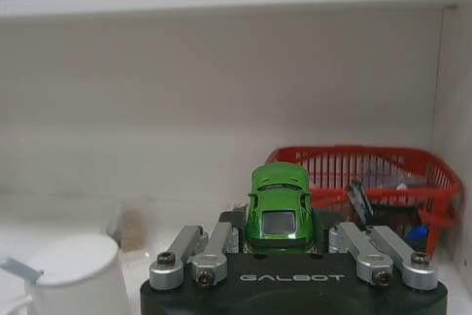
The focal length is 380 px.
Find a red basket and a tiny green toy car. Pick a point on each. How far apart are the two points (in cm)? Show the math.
Red basket: at (335, 166), depth ~ 62.5 cm
Tiny green toy car: at (279, 225), depth ~ 17.9 cm
Difference in the image plane ~ 11.5 cm
Depth difference = 62.5 - 17.9 = 44.6 cm
Distance = sqrt(difference in the image plane**2 + depth difference**2) = sqrt(11.5**2 + 44.6**2) = 46.1 cm
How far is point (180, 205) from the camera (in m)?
0.686
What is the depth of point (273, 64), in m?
0.607
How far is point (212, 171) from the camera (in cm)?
67.4
